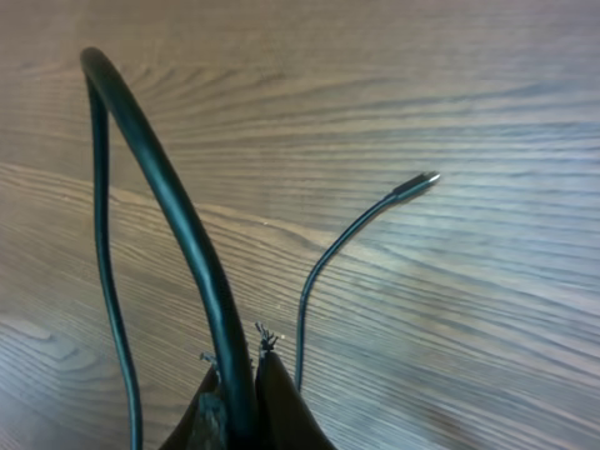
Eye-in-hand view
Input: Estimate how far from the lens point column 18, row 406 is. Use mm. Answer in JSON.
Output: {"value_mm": 397}
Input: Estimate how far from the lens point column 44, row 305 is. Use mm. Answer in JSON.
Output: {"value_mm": 398}
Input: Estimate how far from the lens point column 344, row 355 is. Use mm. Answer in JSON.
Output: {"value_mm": 290}
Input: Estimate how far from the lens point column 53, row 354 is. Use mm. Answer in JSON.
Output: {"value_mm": 387}
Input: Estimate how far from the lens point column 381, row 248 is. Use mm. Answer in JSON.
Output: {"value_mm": 289}
